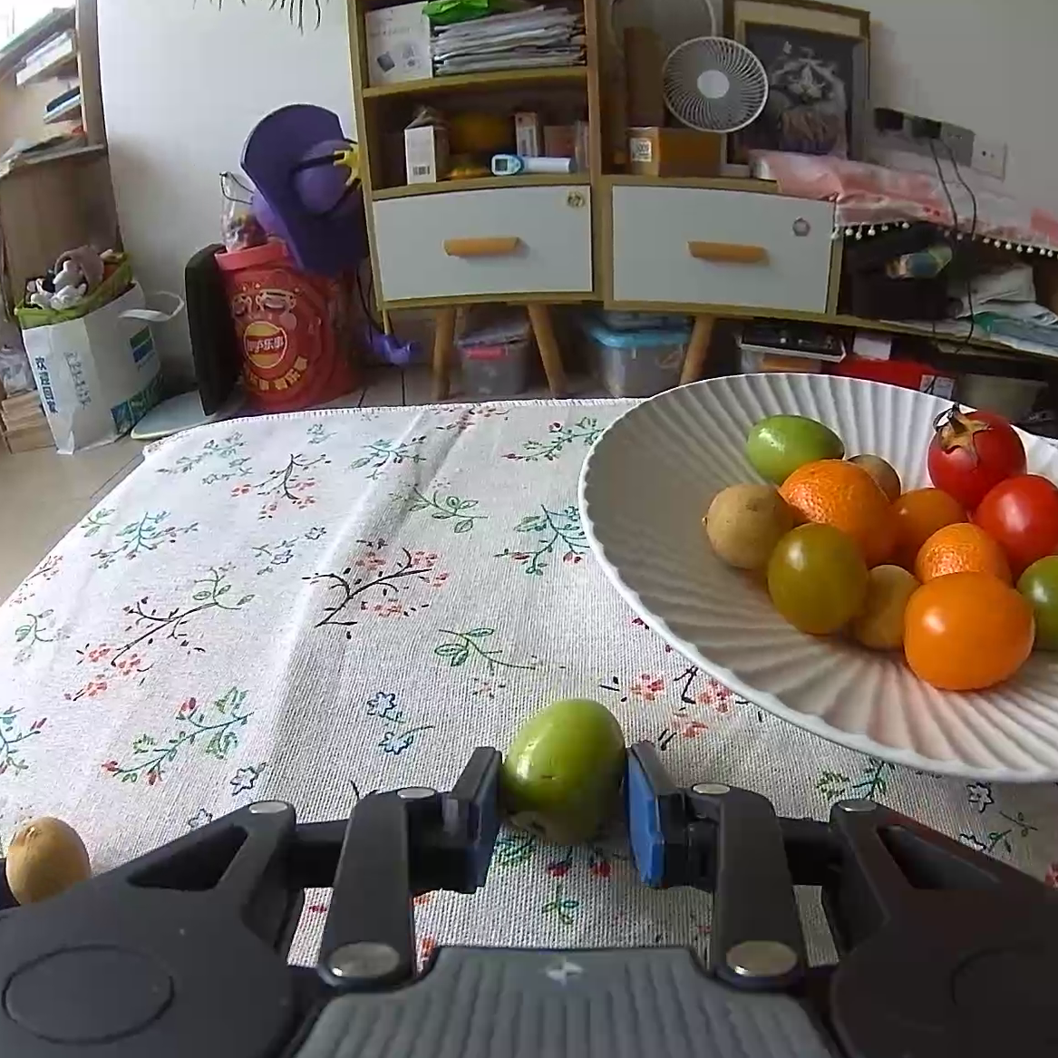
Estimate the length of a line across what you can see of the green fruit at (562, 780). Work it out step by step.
Actual size ≈ 3.1 cm
Endpoints: (559, 844), (567, 699)
Size in the image = √((567 - 559)² + (844 - 699)²) = 145 px
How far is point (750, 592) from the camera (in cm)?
18.7
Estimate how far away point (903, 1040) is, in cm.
4.2
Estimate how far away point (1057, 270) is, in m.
0.891
